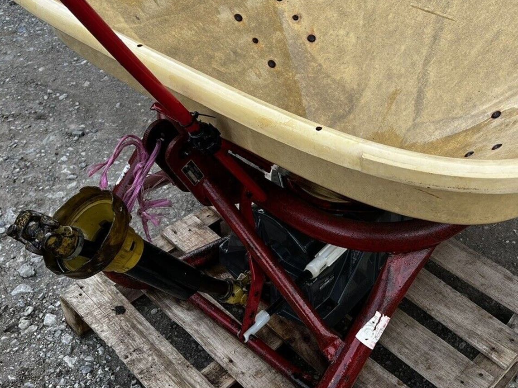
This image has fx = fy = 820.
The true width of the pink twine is 13 cm.
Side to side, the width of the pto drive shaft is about 14 cm.
